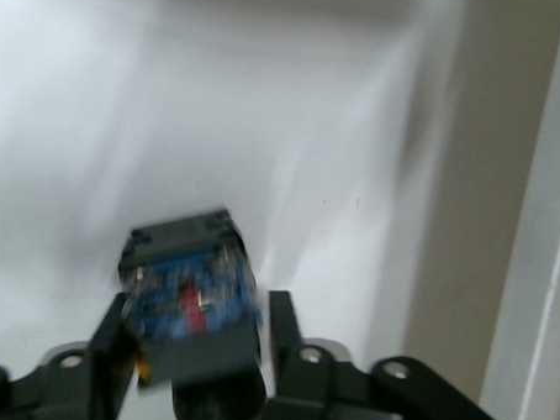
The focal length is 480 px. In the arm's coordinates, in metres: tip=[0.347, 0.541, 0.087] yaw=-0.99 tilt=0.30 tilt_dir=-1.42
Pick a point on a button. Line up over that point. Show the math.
Button: at (193, 297)
Going straight down, the gripper lands at: (203, 316)
Gap right in the image: about -0.004 m
Gap up in the image: about 0.010 m
Image right, in the arm's axes = (cos(yaw), sin(yaw)) = (cos(-0.99), sin(-0.99)) = (0.549, -0.836)
Image up, in the arm's axes = (-sin(yaw), cos(yaw)) = (0.836, 0.549)
Move = gap right * image right + gap up * image up = -0.004 * (0.549, -0.836) + 0.010 * (0.836, 0.549) = (0.006, 0.009) m
Target = tip + move = (0.347, 0.541) + (0.006, 0.009) = (0.353, 0.550) m
Distance to move = sqrt(0.006^2 + 0.009^2) = 0.011 m
Lined up before the move (within 0.02 m)? 0.011 < 0.02, so yes
